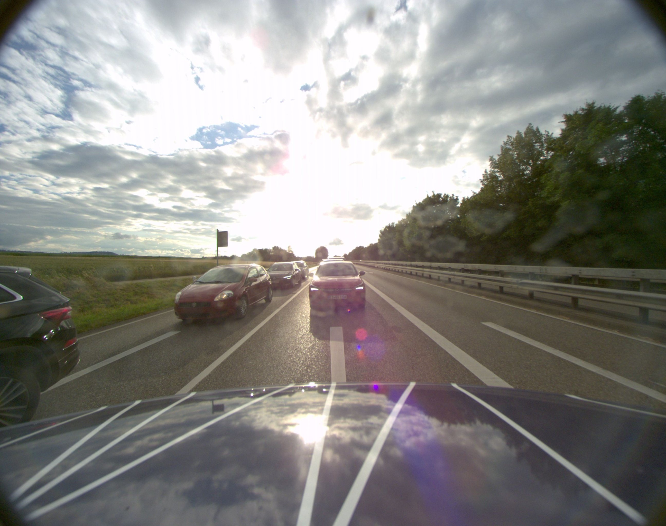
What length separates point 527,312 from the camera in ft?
21.6

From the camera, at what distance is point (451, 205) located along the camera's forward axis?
39.7 m

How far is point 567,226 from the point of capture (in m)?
16.3

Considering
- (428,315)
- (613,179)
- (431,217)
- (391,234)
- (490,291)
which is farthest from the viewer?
(391,234)

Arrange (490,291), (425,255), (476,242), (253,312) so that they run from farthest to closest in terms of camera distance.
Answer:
(425,255)
(476,242)
(490,291)
(253,312)

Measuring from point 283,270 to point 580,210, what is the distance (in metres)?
19.1

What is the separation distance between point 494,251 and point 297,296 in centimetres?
2667

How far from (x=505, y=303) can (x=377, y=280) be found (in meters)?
9.88

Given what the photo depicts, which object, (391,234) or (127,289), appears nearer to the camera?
(127,289)

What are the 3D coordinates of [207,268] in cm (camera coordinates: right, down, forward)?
(-1495, 39, 2750)

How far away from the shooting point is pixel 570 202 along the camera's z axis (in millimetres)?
14912

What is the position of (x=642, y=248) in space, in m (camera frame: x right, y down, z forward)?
(17.77, -0.98, 13.50)

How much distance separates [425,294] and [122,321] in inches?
422

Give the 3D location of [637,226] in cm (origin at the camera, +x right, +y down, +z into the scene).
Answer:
(1790, -232, 1383)

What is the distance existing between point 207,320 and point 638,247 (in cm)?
2233

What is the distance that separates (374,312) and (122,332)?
21.8ft

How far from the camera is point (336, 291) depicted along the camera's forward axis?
647 cm

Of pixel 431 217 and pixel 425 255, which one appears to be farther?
pixel 425 255

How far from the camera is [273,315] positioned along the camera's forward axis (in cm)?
718

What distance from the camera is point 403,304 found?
8.38 m

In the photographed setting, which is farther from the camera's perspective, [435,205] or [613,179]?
[435,205]

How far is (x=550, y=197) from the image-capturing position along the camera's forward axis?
53.9 ft

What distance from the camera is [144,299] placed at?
11.4 meters
